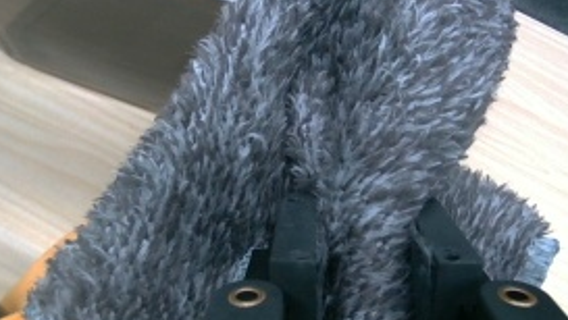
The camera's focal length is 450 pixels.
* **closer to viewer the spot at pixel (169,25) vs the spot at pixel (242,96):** spot at pixel (242,96)
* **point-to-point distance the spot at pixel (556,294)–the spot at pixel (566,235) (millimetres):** 46
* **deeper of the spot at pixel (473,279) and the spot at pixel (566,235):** spot at pixel (566,235)
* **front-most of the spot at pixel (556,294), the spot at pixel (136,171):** spot at pixel (136,171)
